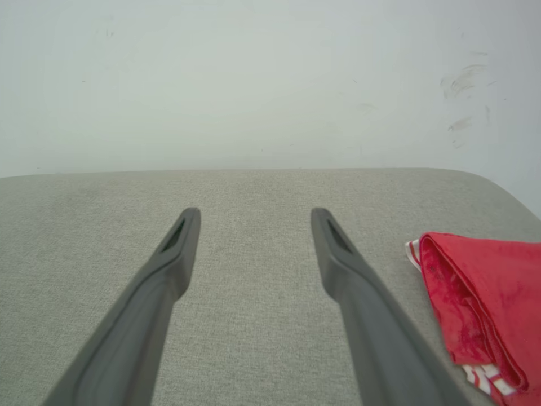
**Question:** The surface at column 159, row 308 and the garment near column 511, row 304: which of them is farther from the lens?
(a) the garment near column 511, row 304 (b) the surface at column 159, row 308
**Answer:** (a)

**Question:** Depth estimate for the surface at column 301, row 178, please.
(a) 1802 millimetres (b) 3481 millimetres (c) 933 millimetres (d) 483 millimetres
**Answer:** (d)

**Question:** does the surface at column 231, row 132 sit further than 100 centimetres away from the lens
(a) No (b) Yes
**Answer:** (a)

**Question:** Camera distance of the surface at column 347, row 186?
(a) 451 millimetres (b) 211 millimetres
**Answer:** (a)

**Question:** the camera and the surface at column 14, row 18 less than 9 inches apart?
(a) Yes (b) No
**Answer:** (b)

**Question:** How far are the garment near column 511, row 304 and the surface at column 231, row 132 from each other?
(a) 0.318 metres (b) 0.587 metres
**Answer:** (b)

